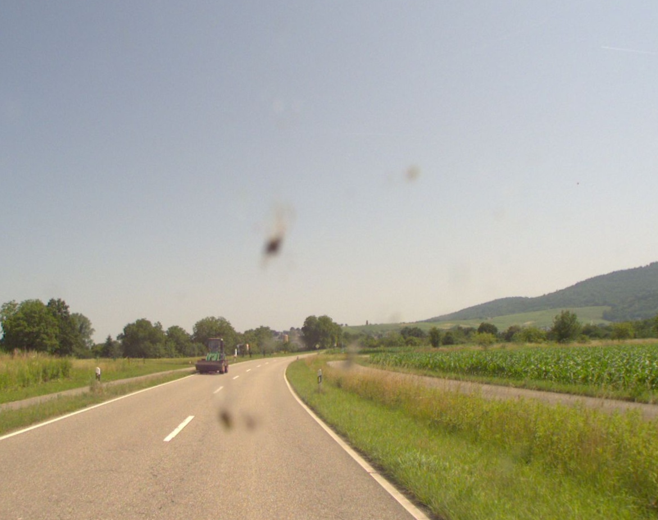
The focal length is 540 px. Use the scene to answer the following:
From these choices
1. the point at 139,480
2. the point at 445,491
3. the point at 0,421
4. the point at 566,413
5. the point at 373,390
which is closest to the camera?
the point at 445,491

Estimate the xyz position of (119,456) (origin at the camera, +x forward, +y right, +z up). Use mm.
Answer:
(7523, -3165, -2890)

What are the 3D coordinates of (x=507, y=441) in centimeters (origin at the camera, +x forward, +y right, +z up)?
(804, 251, -259)

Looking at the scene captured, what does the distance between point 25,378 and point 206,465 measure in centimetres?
2069

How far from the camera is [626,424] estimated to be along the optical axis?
21.7ft

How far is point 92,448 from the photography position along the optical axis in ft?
26.9

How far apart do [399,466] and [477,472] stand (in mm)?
895

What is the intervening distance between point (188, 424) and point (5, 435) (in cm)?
378

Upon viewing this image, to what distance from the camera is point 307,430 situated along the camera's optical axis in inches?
431

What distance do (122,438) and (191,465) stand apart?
2827 mm

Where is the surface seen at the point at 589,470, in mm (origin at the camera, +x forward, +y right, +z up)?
(6317, 2835, -2331)

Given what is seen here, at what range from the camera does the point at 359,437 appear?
9.05 meters

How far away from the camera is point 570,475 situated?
6506 mm

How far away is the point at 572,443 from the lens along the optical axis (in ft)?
23.1

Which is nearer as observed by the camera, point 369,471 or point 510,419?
point 369,471

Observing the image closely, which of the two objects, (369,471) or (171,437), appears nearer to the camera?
(369,471)

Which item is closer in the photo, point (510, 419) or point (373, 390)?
point (510, 419)

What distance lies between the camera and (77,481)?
5882 mm

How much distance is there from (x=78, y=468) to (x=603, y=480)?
20.3 ft

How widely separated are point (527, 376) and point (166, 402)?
42.0 feet

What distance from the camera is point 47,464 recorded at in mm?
6774

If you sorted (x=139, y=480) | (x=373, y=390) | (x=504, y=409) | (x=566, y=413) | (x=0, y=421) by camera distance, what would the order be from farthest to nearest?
1. (x=373, y=390)
2. (x=0, y=421)
3. (x=504, y=409)
4. (x=566, y=413)
5. (x=139, y=480)

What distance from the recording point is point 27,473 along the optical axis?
6254 mm
